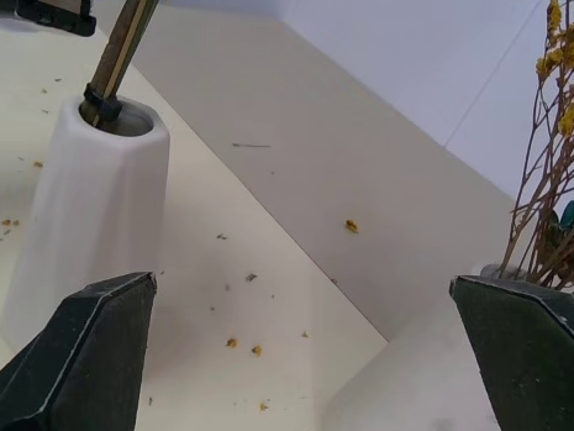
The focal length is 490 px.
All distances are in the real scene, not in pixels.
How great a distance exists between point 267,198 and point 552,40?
0.288 meters

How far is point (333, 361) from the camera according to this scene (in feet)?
1.125

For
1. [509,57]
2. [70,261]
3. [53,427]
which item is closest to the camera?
[53,427]

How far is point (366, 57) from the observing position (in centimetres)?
79.0

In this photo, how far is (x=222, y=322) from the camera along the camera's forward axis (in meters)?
0.330

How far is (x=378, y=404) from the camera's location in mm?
250

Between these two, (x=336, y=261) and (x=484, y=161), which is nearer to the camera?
(x=336, y=261)

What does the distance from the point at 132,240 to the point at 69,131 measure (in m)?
0.052

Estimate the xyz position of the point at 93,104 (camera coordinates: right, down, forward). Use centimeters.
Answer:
(-7.7, -4.4, 19.2)

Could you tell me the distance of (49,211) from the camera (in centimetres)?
20.5

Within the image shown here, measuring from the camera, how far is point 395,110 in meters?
0.769

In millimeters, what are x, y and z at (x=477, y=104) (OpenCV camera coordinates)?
(261, -152, 684)

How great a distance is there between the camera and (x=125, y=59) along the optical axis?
0.185m

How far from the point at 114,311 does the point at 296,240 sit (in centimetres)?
36.6

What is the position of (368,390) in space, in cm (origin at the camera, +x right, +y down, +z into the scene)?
(4.4, 9.5, 26.1)

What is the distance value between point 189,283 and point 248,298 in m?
0.045

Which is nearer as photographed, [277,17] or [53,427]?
[53,427]

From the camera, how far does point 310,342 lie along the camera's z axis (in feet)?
1.143

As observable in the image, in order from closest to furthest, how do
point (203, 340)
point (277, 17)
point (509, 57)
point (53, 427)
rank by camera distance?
point (53, 427) < point (203, 340) < point (509, 57) < point (277, 17)

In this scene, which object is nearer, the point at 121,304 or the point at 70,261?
the point at 121,304

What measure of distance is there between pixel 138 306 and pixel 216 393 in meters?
0.212

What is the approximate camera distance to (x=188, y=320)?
1.045ft

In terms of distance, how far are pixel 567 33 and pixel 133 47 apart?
0.618 feet
